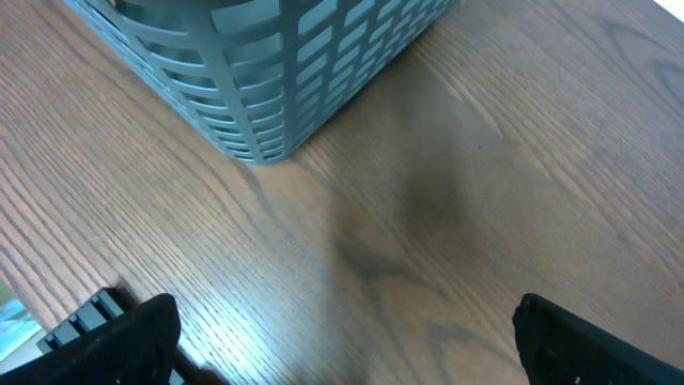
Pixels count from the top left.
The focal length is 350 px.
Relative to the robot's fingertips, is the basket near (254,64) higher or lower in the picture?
Higher

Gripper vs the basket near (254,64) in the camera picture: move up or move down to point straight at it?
Up

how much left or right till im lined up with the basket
Left by 41mm

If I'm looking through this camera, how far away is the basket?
157mm

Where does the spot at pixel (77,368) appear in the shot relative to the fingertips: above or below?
Below

